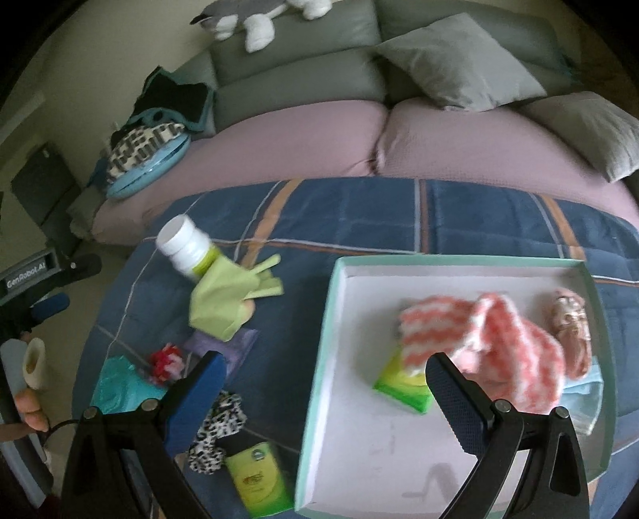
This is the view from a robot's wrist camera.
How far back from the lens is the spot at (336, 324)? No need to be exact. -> Approx. 22 centimeters
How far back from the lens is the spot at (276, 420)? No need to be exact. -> Approx. 19 centimeters
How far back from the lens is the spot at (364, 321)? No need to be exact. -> Approx. 22 centimeters
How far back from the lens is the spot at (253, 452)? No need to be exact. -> Approx. 15 centimeters
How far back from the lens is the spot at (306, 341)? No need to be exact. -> Approx. 22 centimeters
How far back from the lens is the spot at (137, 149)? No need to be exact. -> Approx. 66 centimeters
